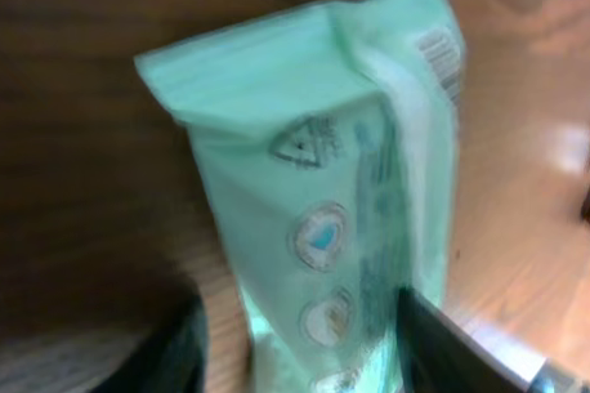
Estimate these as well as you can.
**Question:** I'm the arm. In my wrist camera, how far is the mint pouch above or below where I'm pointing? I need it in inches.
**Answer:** 2 inches up

